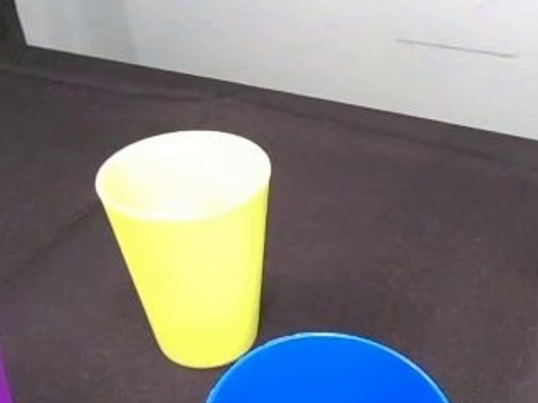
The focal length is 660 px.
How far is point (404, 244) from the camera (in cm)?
34.0
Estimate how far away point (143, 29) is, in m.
0.861
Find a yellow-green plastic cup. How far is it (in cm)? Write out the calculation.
Position in the image: (184, 195)
Endpoints: (183, 131), (183, 363)
Size in pixels = 363 − 131 = 232 px
Physical size ≈ 9.4 cm
Distance = focal length × physical size ÷ size in pixels = 660 × 9.4 ÷ 232 = 26.7 cm
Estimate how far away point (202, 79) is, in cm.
51.2
